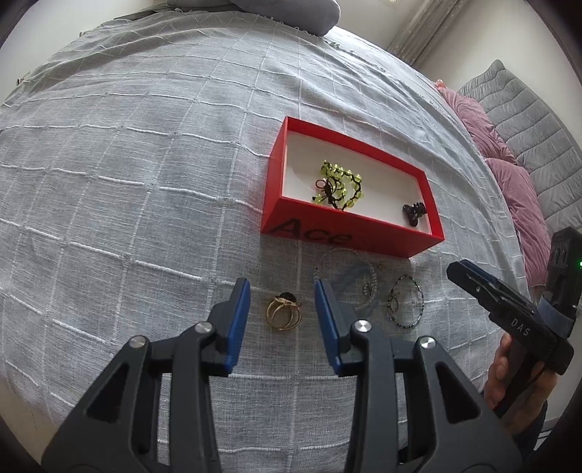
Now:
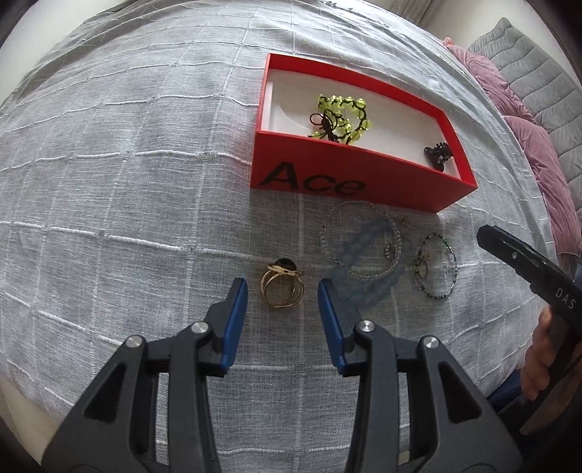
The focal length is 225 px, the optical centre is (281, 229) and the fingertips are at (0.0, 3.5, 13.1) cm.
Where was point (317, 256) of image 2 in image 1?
[310, 291]
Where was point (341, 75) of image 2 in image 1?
[342, 140]
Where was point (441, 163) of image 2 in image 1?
[415, 219]
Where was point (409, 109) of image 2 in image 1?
[394, 170]
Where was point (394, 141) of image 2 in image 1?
[378, 201]
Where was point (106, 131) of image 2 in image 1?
[128, 158]
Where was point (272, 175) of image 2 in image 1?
[281, 226]
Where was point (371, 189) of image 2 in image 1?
[356, 240]
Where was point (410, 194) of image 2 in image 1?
[387, 244]
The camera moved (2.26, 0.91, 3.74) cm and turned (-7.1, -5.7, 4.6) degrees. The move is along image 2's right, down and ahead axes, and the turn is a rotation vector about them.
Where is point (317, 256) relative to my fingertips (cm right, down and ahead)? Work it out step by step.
In image 1: (310, 291)
Lens distortion: too large to triangulate
Depth: about 14.7 cm
Right of the camera = (x - centre x) * depth / focal length = (317 - 281) * 14.7 / 225 = 2.4 cm
Down from the camera = (y - centre y) * depth / focal length = (256 - 229) * 14.7 / 225 = 1.8 cm
From the fingertips = (right, down, depth) - fingertips = (2.4, 1.8, 14.7) - (0.0, 3.5, 13.1) = (2.4, -1.7, 1.6) cm
Between the fingers? no
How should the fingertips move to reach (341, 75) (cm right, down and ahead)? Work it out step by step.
In image 1: (342, 140)
Lens distortion: too large to triangulate
Depth: about 14.8 cm
Right of the camera: about 4.9 cm
Down from the camera: about -12.7 cm
From the fingertips = (right, down, depth) - fingertips = (4.9, -12.7, 14.8) - (0.0, 3.5, 13.1) = (4.9, -16.2, 1.7) cm
Between the fingers? no
